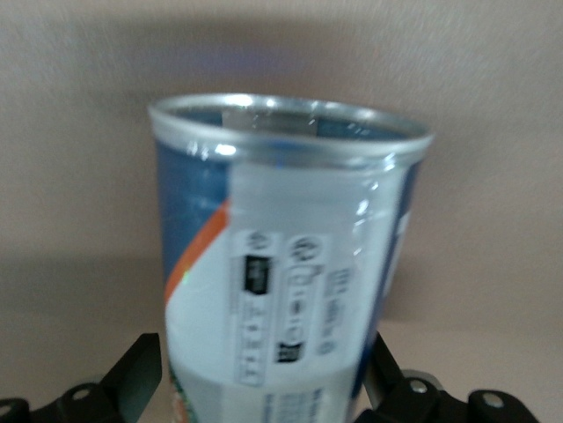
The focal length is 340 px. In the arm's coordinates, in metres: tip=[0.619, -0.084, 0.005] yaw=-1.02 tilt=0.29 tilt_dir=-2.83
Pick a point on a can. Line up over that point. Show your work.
Can: pixel (284, 193)
Spot straight below the gripper: (262, 329)
Error right in the image ≈ 0.015 m
Error up in the image ≈ 0.092 m
Image right, in the arm's axes = (cos(yaw), sin(yaw)) = (cos(-1.02), sin(-1.02)) = (0.523, -0.852)
Image up, in the arm's axes = (-sin(yaw), cos(yaw)) = (0.852, 0.523)
Move = error right × image right + error up × image up = 0.015 × (0.523, -0.852) + 0.092 × (0.852, 0.523) = (0.086, 0.035) m
New position = tip + move = (0.619, -0.084) + (0.086, 0.035) = (0.705, -0.049) m
Length of the move = √(0.086² + 0.035²) = 0.093 m
Lined up before the move (within 0.02 m)? 0.093 ≥ 0.02, so no
